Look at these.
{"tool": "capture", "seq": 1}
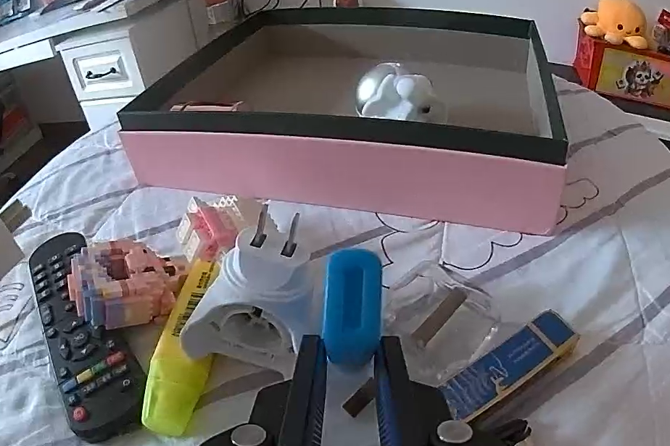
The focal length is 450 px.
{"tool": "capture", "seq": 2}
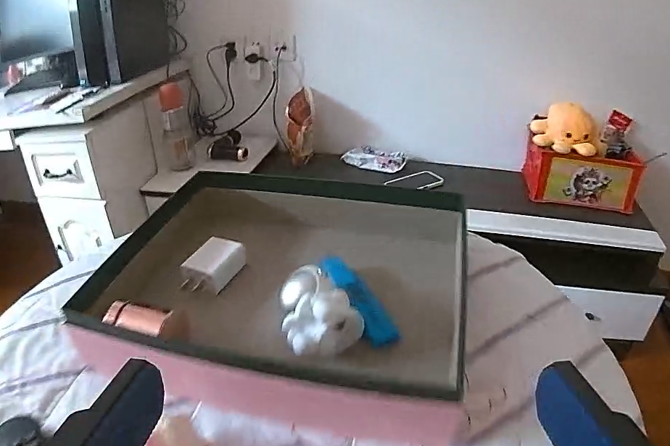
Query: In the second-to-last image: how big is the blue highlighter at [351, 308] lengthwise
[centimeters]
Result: approx. 3 cm
